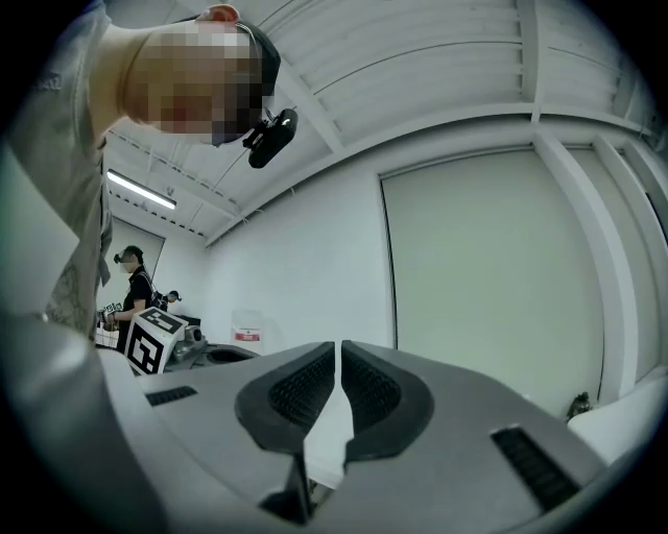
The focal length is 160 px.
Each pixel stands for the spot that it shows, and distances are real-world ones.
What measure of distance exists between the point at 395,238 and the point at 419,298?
0.47 meters

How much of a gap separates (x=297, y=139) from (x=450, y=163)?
4.726ft

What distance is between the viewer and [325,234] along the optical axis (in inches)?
51.40

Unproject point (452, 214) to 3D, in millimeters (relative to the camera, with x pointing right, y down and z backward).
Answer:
(839, -369, -954)

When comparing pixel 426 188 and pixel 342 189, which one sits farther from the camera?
pixel 342 189

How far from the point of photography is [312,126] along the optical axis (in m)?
1.19

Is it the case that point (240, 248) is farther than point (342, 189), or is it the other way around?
point (240, 248)

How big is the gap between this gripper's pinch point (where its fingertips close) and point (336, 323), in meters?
0.96

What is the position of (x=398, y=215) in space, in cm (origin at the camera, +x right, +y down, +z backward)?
(49.8, -39.9, -117.2)

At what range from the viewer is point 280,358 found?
0.08 m

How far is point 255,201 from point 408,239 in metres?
1.93

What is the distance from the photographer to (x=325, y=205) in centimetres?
141.6

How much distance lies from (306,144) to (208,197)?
162.3cm

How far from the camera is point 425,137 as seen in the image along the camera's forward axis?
41.26 inches

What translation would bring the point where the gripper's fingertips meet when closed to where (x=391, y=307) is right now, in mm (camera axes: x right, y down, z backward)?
(364, 209, -841)

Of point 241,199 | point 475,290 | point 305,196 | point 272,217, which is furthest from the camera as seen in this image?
point 241,199

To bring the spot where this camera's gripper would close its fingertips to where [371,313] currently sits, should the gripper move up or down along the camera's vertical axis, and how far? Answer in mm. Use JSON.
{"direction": "down", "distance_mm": 234}

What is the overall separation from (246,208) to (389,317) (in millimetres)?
2291

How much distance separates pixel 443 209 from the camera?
100.0 cm

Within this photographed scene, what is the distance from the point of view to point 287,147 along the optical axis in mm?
1386

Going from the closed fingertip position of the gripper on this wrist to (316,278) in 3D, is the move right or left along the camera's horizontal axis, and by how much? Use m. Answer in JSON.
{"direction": "left", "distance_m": 0.135}

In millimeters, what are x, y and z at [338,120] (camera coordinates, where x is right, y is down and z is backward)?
(31, -1310, -1129)

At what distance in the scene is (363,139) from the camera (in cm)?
114.4

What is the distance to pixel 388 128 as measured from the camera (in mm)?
1033

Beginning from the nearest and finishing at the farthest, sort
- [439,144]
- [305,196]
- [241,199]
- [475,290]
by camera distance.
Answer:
[475,290], [439,144], [305,196], [241,199]

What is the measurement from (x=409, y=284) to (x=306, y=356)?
3.376ft

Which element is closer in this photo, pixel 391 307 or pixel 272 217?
pixel 391 307
